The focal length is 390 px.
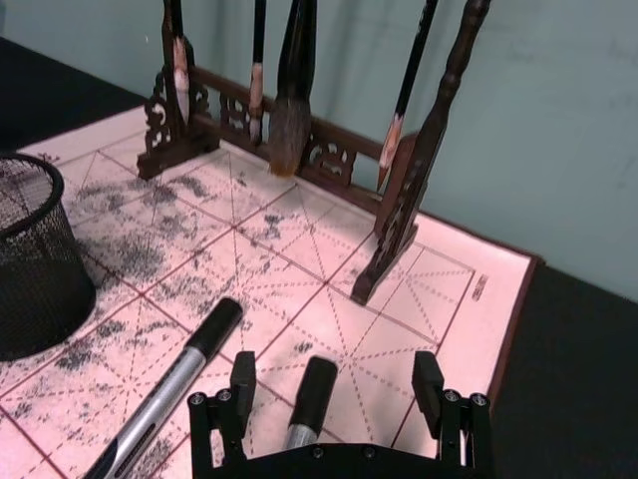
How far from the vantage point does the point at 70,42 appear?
556 mm

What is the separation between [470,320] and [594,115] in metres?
0.19

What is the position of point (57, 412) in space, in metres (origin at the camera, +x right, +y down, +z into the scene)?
(-0.145, 0.096, 0.217)

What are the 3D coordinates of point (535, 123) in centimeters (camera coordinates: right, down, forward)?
(18.3, -9.7, 32.5)

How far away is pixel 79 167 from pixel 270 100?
0.22 metres

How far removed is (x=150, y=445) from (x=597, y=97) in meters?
0.39

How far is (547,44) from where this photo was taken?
295 mm

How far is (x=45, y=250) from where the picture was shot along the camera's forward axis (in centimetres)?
21.5

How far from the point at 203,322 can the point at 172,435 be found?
0.07 meters

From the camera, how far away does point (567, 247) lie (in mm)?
362

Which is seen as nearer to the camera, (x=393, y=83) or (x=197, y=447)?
(x=197, y=447)

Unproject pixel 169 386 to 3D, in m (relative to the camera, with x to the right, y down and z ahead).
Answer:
(-0.083, 0.084, 0.222)

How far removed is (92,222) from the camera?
0.33 m

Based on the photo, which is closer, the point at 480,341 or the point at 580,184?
the point at 480,341

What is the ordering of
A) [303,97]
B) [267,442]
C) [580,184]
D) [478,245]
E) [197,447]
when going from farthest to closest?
1. [478,245]
2. [580,184]
3. [303,97]
4. [267,442]
5. [197,447]

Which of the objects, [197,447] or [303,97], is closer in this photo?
[197,447]

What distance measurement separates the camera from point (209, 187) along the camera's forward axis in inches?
15.39

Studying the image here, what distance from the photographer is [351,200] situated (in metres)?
0.32

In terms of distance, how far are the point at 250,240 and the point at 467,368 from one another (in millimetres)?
196

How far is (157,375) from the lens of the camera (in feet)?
0.79

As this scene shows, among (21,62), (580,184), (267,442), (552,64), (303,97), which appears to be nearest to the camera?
(267,442)

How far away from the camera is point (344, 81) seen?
0.39 meters
